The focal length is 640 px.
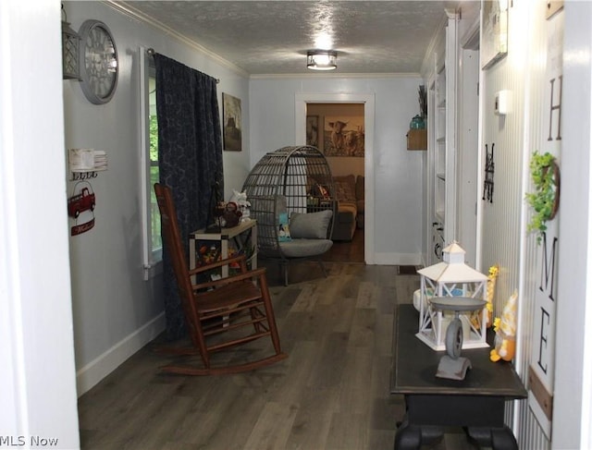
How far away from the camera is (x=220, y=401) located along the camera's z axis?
337 centimetres

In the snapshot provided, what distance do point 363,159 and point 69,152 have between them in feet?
26.4

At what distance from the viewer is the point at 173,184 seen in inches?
178

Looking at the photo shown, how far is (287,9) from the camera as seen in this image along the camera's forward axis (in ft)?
13.9

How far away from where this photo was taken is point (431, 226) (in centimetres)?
588

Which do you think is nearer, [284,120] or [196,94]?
[196,94]

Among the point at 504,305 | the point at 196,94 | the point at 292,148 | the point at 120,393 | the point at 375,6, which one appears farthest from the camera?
the point at 292,148

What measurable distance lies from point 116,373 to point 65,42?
1901 mm

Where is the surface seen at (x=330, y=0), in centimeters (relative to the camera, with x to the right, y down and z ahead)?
(21, -138, 396)

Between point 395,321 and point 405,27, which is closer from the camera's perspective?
point 395,321

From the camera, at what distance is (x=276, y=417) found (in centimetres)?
316

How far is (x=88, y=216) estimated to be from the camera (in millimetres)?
3541

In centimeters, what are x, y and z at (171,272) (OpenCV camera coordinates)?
(-86, 33, 447)

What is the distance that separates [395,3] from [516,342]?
266 cm

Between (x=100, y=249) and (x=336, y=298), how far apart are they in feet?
8.45

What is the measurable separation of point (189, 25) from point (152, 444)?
3.09 meters

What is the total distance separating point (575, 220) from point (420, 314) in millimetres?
1463

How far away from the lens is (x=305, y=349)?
4277 mm

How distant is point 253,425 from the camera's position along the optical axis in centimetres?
306

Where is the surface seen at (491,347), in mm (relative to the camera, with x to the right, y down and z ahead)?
(674, 424, 2217)

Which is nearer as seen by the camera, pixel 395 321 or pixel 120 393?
pixel 395 321

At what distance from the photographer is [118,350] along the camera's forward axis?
3.96 metres

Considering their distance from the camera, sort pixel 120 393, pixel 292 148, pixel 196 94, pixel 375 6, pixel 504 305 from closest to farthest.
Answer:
pixel 504 305 < pixel 120 393 < pixel 375 6 < pixel 196 94 < pixel 292 148
